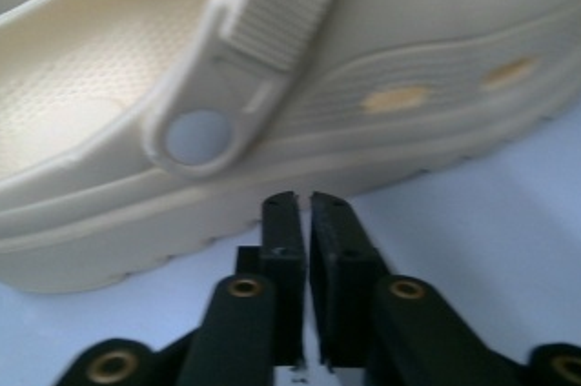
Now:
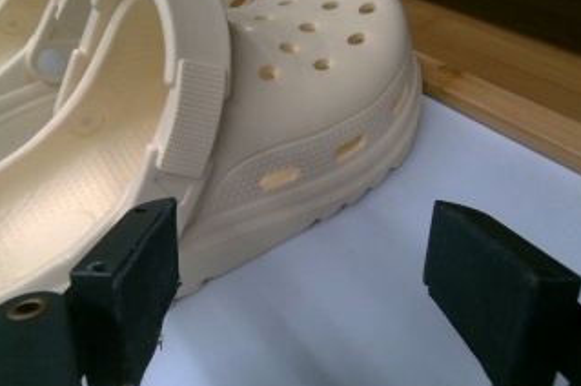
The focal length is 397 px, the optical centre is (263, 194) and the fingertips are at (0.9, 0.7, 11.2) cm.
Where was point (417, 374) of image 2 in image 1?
out of view
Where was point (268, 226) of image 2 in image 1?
[358, 165]
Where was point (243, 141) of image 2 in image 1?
[361, 27]
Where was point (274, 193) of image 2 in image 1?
[381, 121]
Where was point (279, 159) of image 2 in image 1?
[405, 68]
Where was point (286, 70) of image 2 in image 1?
out of view
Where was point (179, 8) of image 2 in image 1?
out of view
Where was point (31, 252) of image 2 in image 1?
[40, 140]
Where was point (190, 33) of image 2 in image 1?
out of view
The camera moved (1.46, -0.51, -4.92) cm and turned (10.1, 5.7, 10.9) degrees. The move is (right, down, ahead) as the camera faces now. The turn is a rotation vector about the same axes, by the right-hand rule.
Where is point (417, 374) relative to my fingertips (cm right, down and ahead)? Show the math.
In image 1: out of view, so can't triangulate
Estimated depth ≈ 14.8 cm
Right of the camera = (x − centre x) × depth / focal length = (417 − 263) × 14.8 / 397 = 5.7 cm
Down from the camera = (y − centre y) × depth / focal length = (374 − 194) × 14.8 / 397 = 6.7 cm
Offset = (right, down, depth) − fingertips = (5.7, 6.7, 14.8) − (0.9, 0.7, 11.2) = (4.8, 6.0, 3.6) cm
Between the fingers? no
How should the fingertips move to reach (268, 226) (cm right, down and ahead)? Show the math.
In image 1: (358, 165)
Lens distortion: small
Corrected for the turn = (358, 165) rotated by (-10.1, -5.7, -10.9) degrees = (317, 221)
Shift in x = 317 − 268 = 49 px
Pixels from centre = 317 − 263 = 54 px
Depth = (focal length × move right − pixels from centre × move ahead) / shift = (397 × 1.46 − 54 × (-4.92)) / 49 = (579.62 − (-265.68)) / 49 = 845.3 / 49 = 17.3 cm
Right of the camera = (x − centre x) × depth / focal length = (268 − 263) × 17.3 / 397 = 0.2 cm
Down from the camera = (y − centre y) × depth / focal length = (226 − 194) × 17.3 / 397 = 1.4 cm
Offset = (right, down, depth) − fingertips = (0.2, 1.4, 17.3) − (0.9, 0.7, 11.2) = (-0.7, 0.7, 6.1) cm
Between the fingers? no
